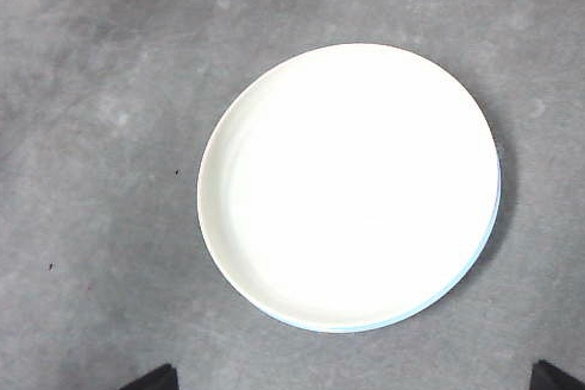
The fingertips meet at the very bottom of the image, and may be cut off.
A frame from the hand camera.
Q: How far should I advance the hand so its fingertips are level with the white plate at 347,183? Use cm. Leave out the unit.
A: 27.1
